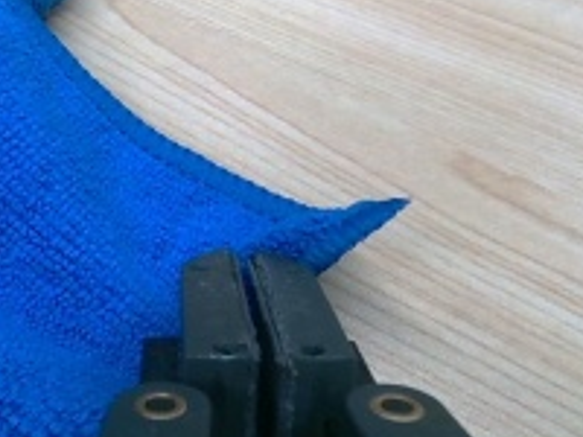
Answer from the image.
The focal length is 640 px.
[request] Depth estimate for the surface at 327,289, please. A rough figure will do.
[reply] 12 centimeters
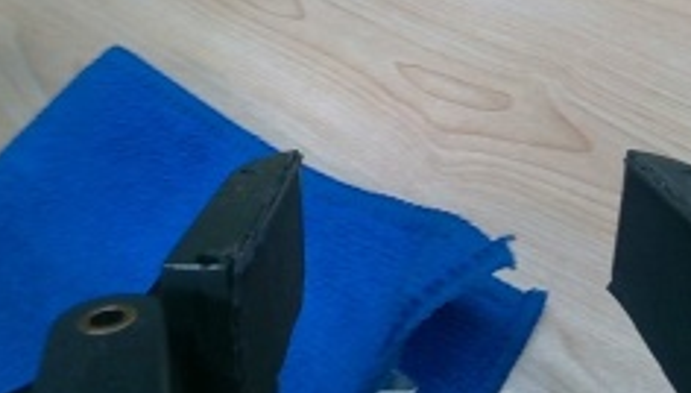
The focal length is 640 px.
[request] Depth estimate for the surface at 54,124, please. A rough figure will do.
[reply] 18 centimeters
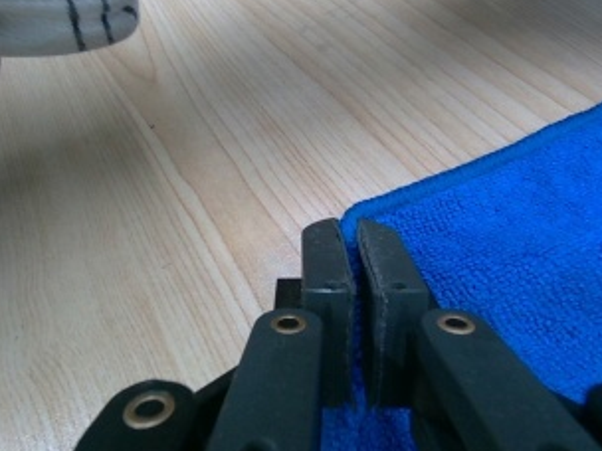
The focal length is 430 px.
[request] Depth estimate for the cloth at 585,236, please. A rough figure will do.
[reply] 11 centimeters
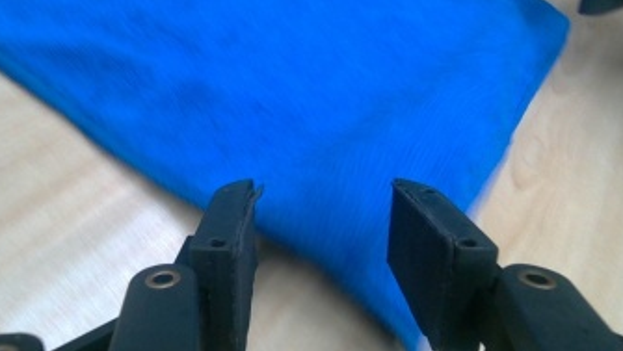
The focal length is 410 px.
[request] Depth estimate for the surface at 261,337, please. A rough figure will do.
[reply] 12 centimeters
